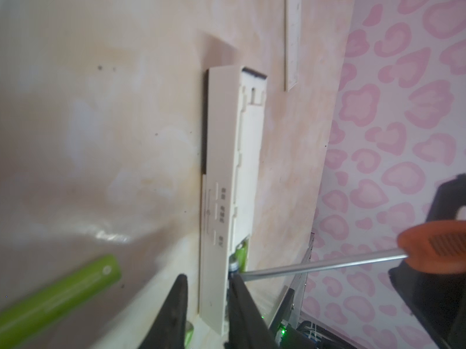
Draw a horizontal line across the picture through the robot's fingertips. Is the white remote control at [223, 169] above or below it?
above
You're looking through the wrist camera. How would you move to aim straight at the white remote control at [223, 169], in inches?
0.4 right, then 1.7 up
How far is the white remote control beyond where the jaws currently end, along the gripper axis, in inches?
1.2
